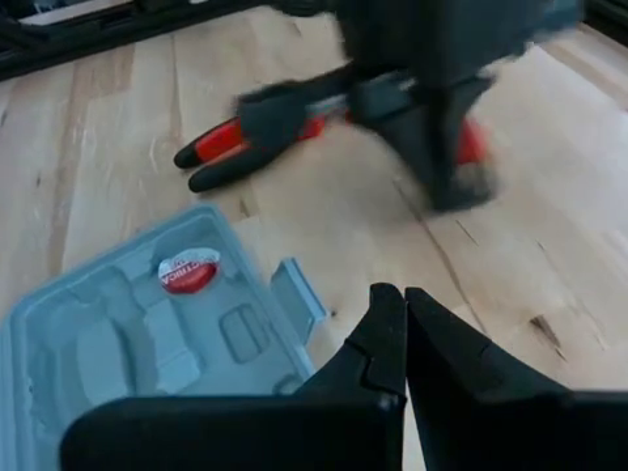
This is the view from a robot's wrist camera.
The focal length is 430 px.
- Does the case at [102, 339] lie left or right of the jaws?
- With respect to the fingers, the case at [102, 339] is located on the left.
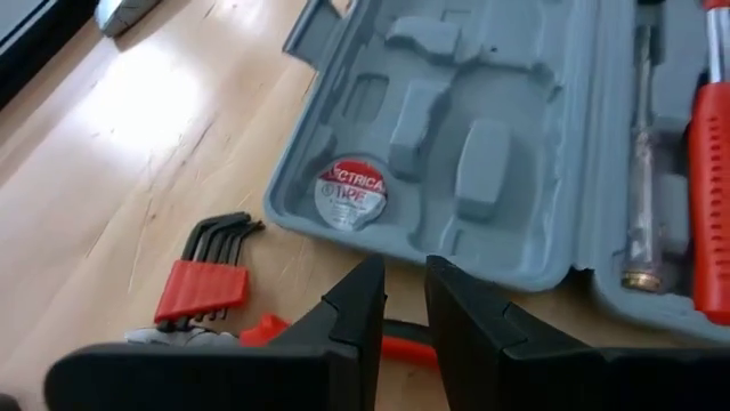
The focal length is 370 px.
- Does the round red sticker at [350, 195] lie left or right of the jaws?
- With respect to the fingers, the round red sticker at [350, 195] is located on the left.
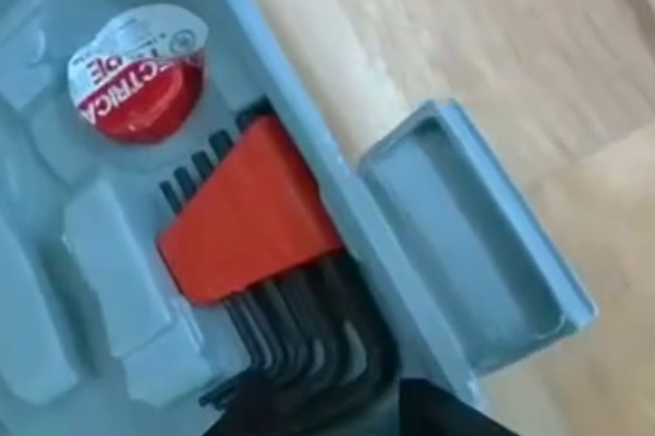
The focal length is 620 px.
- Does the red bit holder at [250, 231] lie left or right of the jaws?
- With respect to the fingers, the red bit holder at [250, 231] is located on the left.
